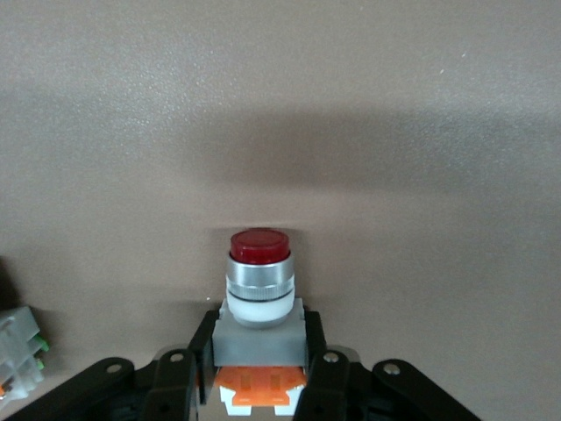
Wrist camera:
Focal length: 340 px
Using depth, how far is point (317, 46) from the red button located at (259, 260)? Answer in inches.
3.3
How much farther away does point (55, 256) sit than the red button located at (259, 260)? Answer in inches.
0.9
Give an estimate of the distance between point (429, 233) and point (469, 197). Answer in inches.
0.9
